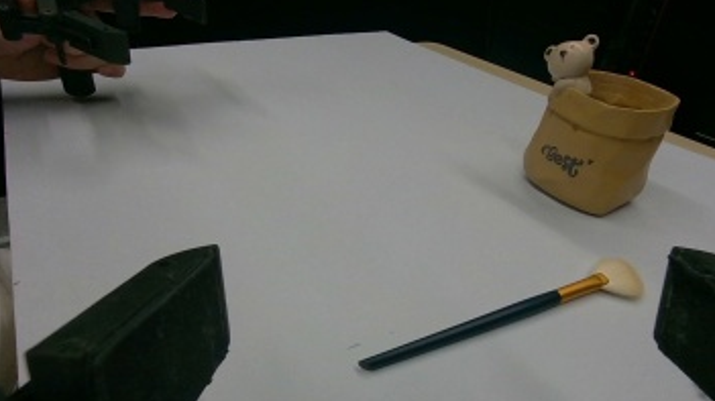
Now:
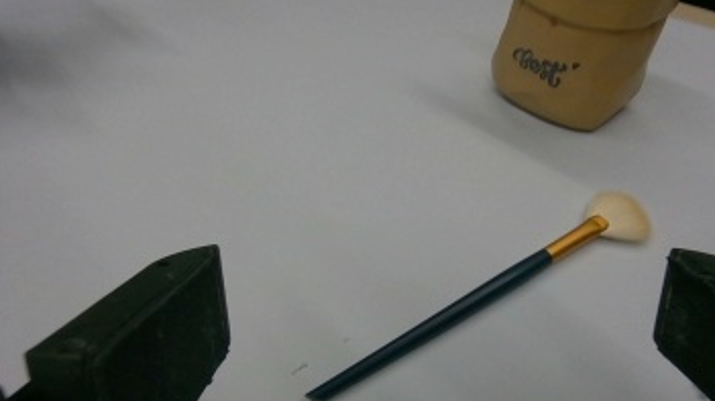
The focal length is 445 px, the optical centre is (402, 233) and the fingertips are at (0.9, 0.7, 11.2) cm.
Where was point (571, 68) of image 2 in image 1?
[586, 163]
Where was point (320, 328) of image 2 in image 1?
[372, 321]
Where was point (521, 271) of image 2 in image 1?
[535, 303]
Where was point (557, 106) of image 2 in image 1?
[574, 193]
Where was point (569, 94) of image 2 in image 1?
[584, 184]
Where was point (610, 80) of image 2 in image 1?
[616, 176]
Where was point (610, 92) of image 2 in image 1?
[616, 186]
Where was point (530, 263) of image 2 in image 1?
[543, 298]
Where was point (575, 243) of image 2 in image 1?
[580, 290]
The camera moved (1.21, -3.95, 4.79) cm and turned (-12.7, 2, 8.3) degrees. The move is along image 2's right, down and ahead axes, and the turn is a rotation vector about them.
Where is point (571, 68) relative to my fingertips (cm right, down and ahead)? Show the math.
In image 1: (586, 163)
Lens distortion: small
With the camera's turn undone = (586, 163) rotated by (12.7, -2, -8.3) degrees = (560, 32)
Shift in y = 32 - 68 = -36 px
Pixels from centre = 32 - 233 = -201 px
Depth = (focal length · move down - pixels from centre · move ahead) / shift = (445 · (-3.95) - (-201) · 4.79) / (-36) = (-1757.75 - (-962.79)) / (-36) = -794.96 / (-36) = 22.1 cm
Right of the camera ≈ 8.5 cm
Down from the camera ≈ -8.3 cm
Offset = (right, down, depth) - fingertips = (8.5, -8.3, 22.1) - (0.9, 0.7, 11.2) = (7.6, -9.0, 10.9) cm
Would the fingertips close on that exact spot? no
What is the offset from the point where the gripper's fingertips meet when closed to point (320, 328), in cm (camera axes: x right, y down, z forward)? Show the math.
In image 1: (372, 321)
Lens distortion: small
With the camera's turn undone = (372, 321) rotated by (12.7, -2, -8.3) degrees = (363, 226)
Shift in y = 226 - 328 = -102 px
Pixels from centre = 226 - 233 = -7 px
Depth = (focal length · move down - pixels from centre · move ahead) / shift = (445 · (-3.95) - (-7) · 4.79) / (-102) = (-1757.75 - (-33.53)) / (-102) = -1724.22 / (-102) = 16.9 cm
Right of the camera = (x - centre x) · depth / focal length = (320 - 402) · 16.9 / 445 = -3.1 cm
Down from the camera = (y - centre y) · depth / focal length = (328 - 233) · 16.9 / 445 = 3.6 cm
Offset = (right, down, depth) - fingertips = (-3.1, 3.6, 16.9) - (0.9, 0.7, 11.2) = (-4.0, 2.9, 5.7) cm
Would the fingertips close on that exact spot? no
